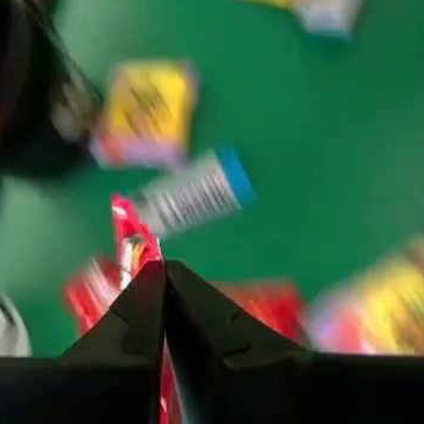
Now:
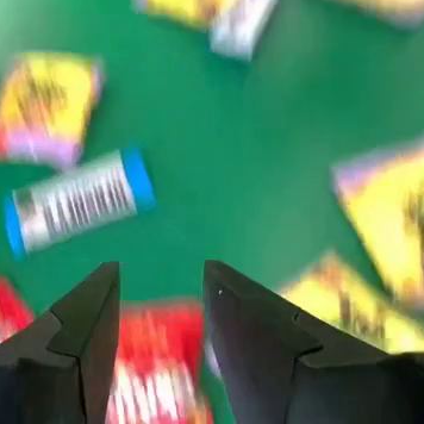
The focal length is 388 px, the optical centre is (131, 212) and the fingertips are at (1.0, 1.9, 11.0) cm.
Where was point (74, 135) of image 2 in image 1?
[177, 139]
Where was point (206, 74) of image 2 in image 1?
[301, 59]
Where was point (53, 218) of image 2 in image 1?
[165, 214]
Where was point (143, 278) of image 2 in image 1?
[246, 263]
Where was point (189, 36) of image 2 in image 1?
[282, 18]
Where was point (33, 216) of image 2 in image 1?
[149, 213]
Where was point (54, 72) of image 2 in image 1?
[152, 82]
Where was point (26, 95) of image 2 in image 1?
[131, 106]
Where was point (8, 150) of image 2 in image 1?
[123, 158]
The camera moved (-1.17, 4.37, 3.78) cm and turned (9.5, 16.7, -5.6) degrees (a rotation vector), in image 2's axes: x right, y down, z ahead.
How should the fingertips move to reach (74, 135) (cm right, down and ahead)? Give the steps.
Same point in image 1: (177, 139)
Lens distortion: small
With the camera's turn undone = (177, 139) rotated by (-9.5, -16.7, 5.6) degrees = (67, 203)
Parallax in y = 203 - 135 = 68 px
Pixels from centre = 203 - 212 = -9 px
Depth = (focal length * move down - pixels from centre * move ahead) / parallax = (388 * 4.37 - (-9) * 3.78) / 68 = (1695.56 - (-34.02)) / 68 = 1729.58 / 68 = 25.4 cm
Right of the camera = (x - centre x) * depth / focal length = (74 - 131) * 25.4 / 388 = -3.7 cm
Down from the camera = (y - centre y) * depth / focal length = (135 - 212) * 25.4 / 388 = -5.0 cm
Offset = (right, down, depth) - fingertips = (-3.7, -5.0, 25.4) - (1.0, 1.9, 11.0) = (-4.7, -6.9, 14.4) cm
Between the fingers? no
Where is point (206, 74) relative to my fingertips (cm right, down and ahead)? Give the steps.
Same point in image 1: (301, 59)
Lens distortion: small
With the camera's turn undone = (301, 59) rotated by (-9.5, -16.7, 5.6) degrees = (183, 148)
Parallax in y = 148 - 74 = 74 px
Pixels from centre = 148 - 212 = -64 px
Depth = (focal length * move down - pixels from centre * move ahead) / parallax = (388 * 4.37 - (-64) * 3.78) / 74 = (1695.56 - (-241.92)) / 74 = 1937.48 / 74 = 26.2 cm
Right of the camera = (x - centre x) * depth / focal length = (206 - 131) * 26.2 / 388 = 5.1 cm
Down from the camera = (y - centre y) * depth / focal length = (74 - 212) * 26.2 / 388 = -9.3 cm
Offset = (right, down, depth) - fingertips = (5.1, -9.3, 26.2) - (1.0, 1.9, 11.0) = (4.1, -11.2, 15.2) cm
Between the fingers? no
